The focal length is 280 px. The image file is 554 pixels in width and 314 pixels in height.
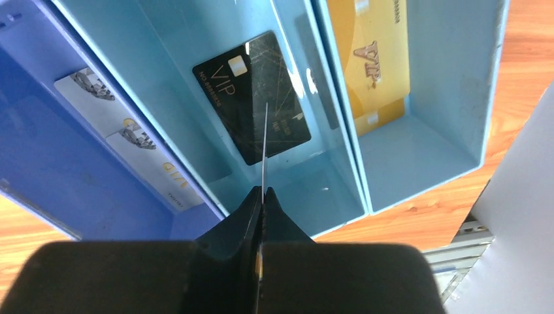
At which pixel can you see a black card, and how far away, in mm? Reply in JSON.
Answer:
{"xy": [251, 98], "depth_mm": 187}

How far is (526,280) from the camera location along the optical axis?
0.328 meters

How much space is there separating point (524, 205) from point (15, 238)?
50.6 centimetres

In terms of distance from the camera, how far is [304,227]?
0.599ft

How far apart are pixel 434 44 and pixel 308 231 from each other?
0.134 m

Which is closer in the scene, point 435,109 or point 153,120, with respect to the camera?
point 153,120

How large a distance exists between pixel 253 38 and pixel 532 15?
7.67 inches

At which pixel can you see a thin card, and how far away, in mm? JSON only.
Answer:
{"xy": [264, 150], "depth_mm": 211}

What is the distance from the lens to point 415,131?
0.673 feet

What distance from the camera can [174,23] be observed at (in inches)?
6.07

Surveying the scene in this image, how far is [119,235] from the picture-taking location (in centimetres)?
18.5

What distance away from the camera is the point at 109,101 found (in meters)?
0.176

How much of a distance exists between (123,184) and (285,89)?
13.5 centimetres

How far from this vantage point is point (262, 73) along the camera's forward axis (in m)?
0.179

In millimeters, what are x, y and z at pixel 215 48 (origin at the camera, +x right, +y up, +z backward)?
(-35, 63, -166)

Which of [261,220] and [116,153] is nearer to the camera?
[261,220]

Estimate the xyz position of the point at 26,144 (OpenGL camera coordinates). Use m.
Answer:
(-0.129, 0.006, -0.144)

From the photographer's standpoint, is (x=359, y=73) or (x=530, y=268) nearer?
(x=359, y=73)

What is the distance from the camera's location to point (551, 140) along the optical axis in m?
0.283
